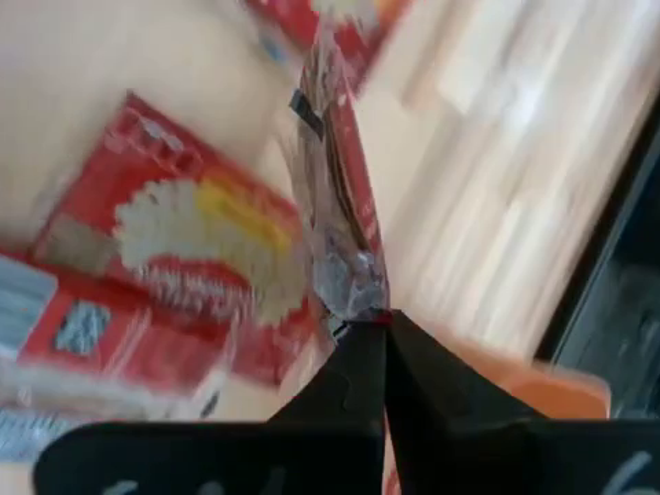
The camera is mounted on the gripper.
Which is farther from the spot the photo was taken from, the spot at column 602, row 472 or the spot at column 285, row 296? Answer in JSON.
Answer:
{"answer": "spot at column 285, row 296"}
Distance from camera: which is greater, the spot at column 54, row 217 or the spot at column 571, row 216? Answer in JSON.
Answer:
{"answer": "spot at column 571, row 216"}
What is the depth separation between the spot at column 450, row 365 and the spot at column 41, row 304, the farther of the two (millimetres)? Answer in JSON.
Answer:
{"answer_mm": 109}
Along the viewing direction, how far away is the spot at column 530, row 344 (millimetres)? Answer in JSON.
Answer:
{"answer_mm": 465}
